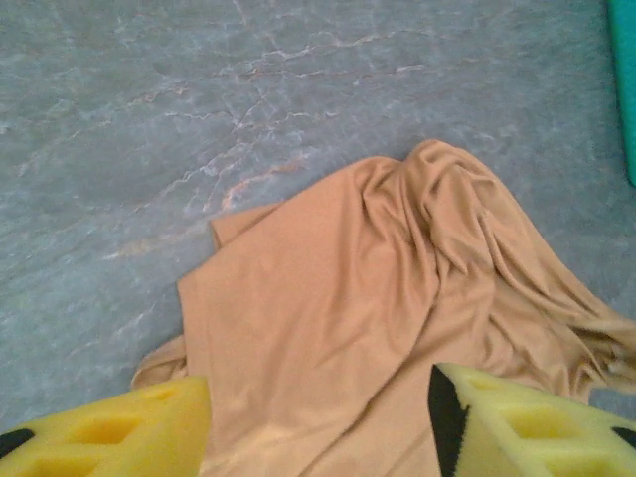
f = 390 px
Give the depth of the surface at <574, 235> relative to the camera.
43.2 centimetres
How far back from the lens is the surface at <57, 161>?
27.7 centimetres
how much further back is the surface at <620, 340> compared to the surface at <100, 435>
30.3 centimetres
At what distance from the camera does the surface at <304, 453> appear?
29.8 centimetres
